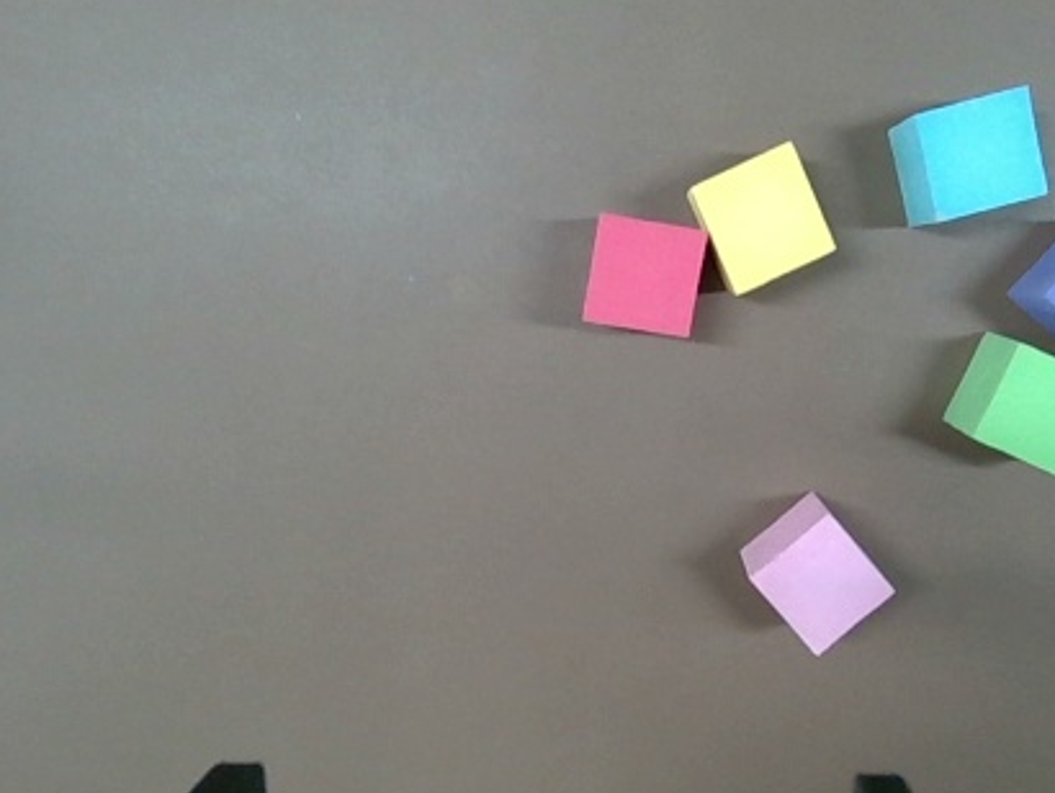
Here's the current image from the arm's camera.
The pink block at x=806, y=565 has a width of 7.5cm.
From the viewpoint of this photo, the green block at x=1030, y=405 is 55.6cm away.
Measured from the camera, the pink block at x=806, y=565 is 57.6cm away.
